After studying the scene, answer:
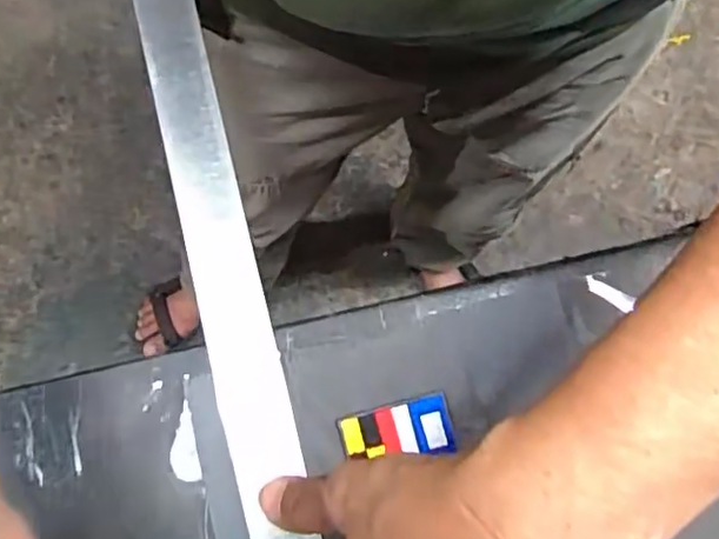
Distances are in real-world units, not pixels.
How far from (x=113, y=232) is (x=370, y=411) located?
1071mm

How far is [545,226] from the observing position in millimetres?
1224

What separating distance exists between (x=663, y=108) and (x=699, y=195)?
179 millimetres

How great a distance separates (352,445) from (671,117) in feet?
3.911

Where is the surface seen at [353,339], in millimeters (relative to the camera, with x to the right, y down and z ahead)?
(-3, 32, 319)

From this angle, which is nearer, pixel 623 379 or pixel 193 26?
pixel 623 379

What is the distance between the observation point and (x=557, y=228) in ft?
4.032

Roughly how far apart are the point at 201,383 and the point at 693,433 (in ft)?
0.702

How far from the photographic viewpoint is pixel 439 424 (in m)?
0.307

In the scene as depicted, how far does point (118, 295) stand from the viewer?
123.6cm

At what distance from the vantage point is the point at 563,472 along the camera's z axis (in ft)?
0.570

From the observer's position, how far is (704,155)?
4.120 ft

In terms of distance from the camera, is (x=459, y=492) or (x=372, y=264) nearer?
(x=459, y=492)

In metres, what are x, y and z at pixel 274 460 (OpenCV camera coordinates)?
(-0.038, 0.085, 0.306)

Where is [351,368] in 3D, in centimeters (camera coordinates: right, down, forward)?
(-0.4, 4.5, 31.5)

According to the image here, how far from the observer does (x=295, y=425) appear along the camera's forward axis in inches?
12.16

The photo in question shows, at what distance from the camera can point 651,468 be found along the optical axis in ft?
0.549

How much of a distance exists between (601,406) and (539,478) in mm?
25

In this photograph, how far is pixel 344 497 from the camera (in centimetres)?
24.0

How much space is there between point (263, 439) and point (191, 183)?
0.417ft

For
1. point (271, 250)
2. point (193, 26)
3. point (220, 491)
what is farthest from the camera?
point (271, 250)

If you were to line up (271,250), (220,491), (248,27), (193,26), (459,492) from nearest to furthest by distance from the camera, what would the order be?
(459,492)
(220,491)
(193,26)
(248,27)
(271,250)

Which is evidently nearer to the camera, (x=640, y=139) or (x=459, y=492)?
(x=459, y=492)
